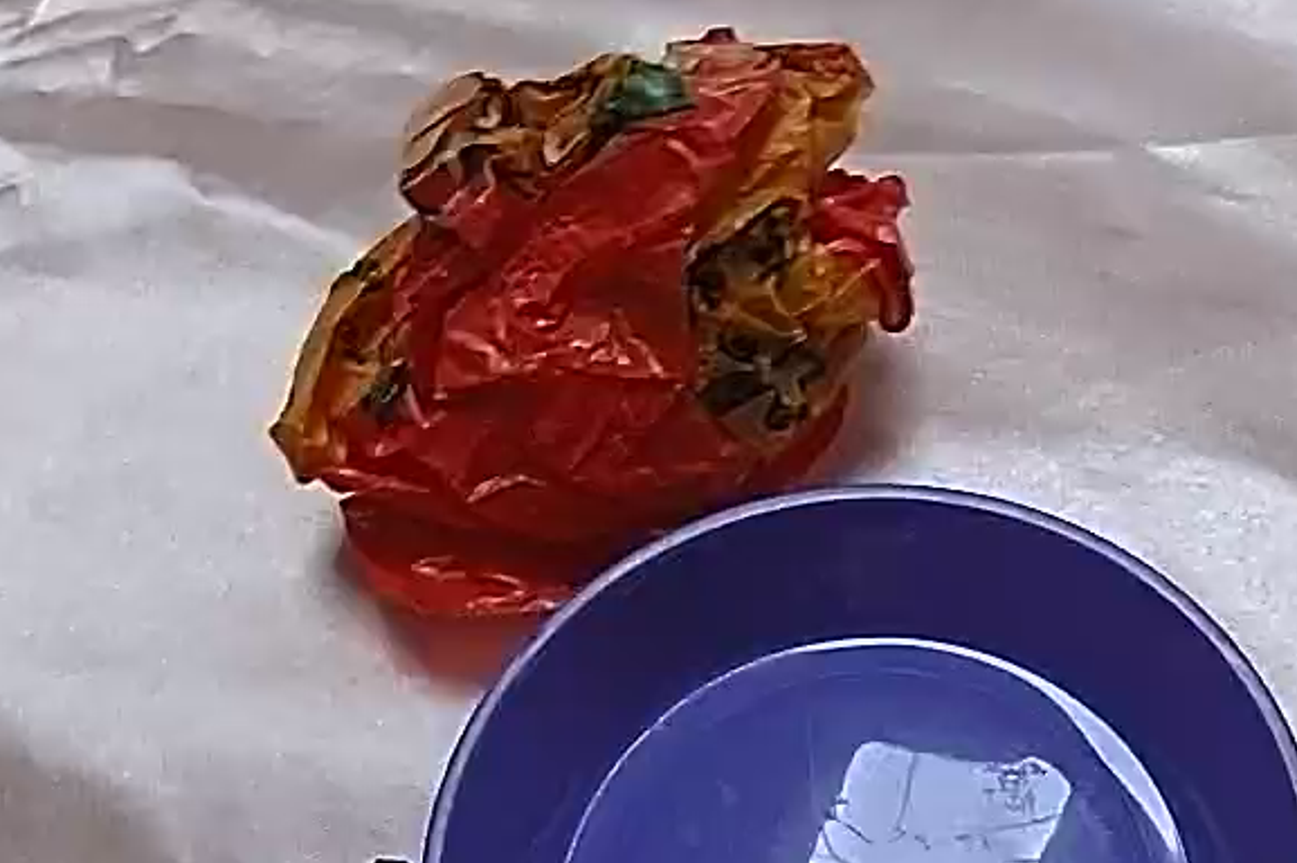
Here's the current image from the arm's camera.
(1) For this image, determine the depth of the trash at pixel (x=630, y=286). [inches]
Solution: 5.1
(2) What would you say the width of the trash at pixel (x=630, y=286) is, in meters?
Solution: 0.064
